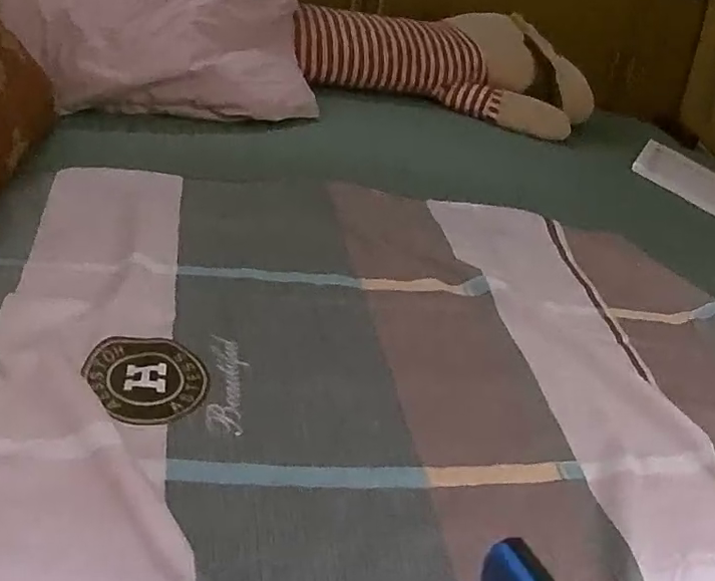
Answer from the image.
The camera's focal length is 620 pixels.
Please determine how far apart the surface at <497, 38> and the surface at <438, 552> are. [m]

Around 1.087 meters

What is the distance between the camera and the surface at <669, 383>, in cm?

Around 51.5 centimeters

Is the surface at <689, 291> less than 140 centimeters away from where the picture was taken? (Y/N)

Y

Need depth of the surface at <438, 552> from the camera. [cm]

Around 31.5 centimeters

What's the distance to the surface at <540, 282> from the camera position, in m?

Around 0.607 meters

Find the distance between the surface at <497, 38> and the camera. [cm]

Around 115.4 centimeters

